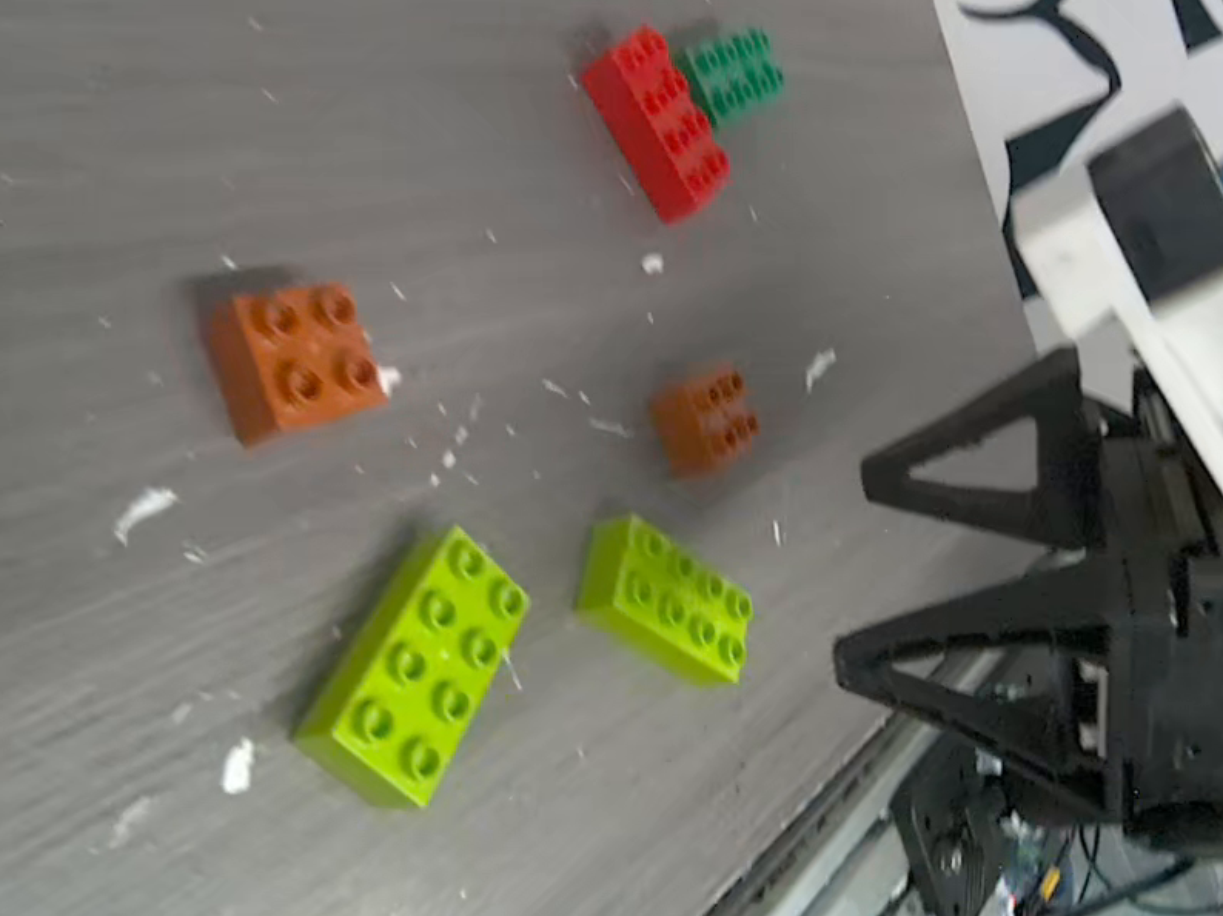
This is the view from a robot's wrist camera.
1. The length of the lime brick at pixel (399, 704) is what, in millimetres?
66
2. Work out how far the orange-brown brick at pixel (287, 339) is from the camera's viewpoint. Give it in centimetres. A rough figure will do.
25
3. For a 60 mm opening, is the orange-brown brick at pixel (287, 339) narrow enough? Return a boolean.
true
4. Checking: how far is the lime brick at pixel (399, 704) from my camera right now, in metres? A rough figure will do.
0.26
